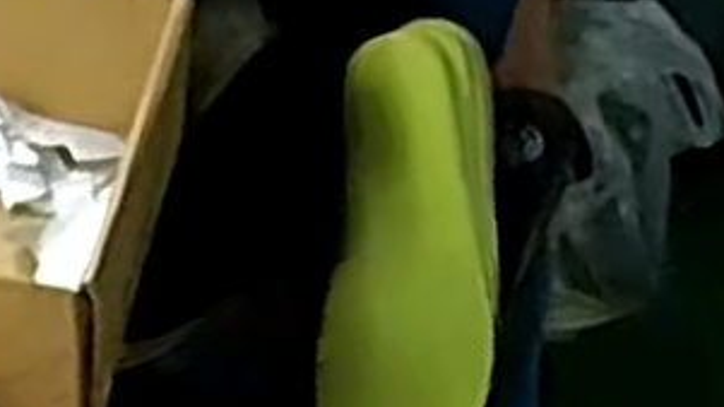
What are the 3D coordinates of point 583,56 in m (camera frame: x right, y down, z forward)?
(0.232, -0.155, 1.752)

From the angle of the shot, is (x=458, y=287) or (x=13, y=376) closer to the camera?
(x=13, y=376)

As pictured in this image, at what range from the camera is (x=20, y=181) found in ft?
2.511

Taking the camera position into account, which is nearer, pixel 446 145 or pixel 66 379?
pixel 66 379

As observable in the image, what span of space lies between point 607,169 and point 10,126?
982 mm

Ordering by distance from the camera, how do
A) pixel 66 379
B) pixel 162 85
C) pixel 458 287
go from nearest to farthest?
pixel 66 379
pixel 162 85
pixel 458 287

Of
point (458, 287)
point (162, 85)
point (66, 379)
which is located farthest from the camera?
point (458, 287)

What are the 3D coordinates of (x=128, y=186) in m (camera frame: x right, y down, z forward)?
(-0.094, -0.007, 0.656)

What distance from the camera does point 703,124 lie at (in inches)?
72.43

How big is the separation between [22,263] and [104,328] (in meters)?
0.130

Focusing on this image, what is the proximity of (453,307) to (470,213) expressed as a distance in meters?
0.068

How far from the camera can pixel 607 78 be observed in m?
1.757

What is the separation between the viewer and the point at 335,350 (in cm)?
97.6

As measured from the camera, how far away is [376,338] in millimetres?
972

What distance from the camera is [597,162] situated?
1.664 metres

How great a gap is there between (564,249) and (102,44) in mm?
949

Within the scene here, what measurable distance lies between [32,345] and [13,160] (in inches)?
6.99

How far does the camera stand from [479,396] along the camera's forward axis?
98.1 cm

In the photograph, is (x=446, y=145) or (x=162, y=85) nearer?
(x=162, y=85)

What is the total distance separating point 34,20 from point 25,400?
0.225 meters

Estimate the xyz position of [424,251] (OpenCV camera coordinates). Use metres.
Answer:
(0.037, 0.029, 0.999)

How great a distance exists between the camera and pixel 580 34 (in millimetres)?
1741

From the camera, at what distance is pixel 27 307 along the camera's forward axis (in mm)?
604
